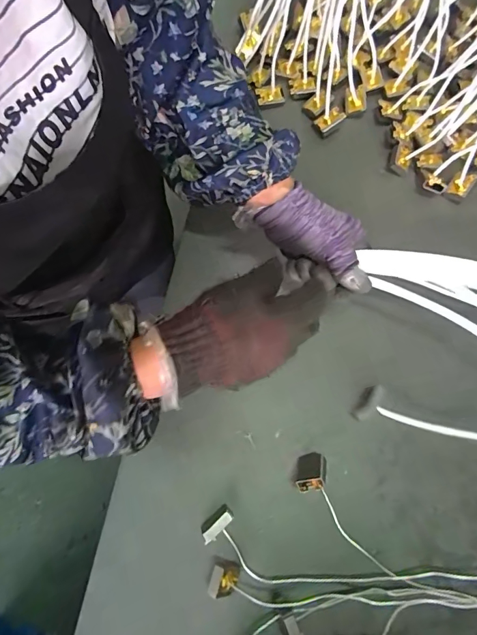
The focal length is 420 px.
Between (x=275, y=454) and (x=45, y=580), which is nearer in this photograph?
(x=275, y=454)

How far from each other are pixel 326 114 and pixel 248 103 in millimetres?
206

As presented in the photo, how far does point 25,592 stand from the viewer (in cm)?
96.4

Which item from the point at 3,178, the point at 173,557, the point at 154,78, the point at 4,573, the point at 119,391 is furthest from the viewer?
the point at 4,573

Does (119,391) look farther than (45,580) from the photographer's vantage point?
No

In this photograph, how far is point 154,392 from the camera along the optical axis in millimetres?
301

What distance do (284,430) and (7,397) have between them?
28.6 centimetres

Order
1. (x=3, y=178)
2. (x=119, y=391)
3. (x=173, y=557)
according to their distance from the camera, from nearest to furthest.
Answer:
(x=3, y=178)
(x=119, y=391)
(x=173, y=557)

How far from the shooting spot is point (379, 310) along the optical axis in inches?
19.22

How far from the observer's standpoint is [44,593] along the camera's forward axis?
969 millimetres

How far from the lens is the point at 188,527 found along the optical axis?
1.397 ft

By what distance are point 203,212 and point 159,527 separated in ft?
1.132

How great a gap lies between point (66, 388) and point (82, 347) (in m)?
0.038

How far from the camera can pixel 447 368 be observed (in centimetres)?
46.3

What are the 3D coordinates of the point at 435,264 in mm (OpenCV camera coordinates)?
(186, -53, 409)

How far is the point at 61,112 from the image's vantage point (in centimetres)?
22.6

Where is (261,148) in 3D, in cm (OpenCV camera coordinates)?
(1.9, -14.9, 35.9)

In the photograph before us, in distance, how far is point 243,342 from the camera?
0.300 m

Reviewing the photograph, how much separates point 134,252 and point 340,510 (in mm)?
407

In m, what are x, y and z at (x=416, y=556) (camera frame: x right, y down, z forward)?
(0.172, 0.233, 0.432)

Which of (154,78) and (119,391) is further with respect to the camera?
(154,78)

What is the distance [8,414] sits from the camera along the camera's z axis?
27.4cm

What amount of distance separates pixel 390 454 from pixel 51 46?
17.97 inches
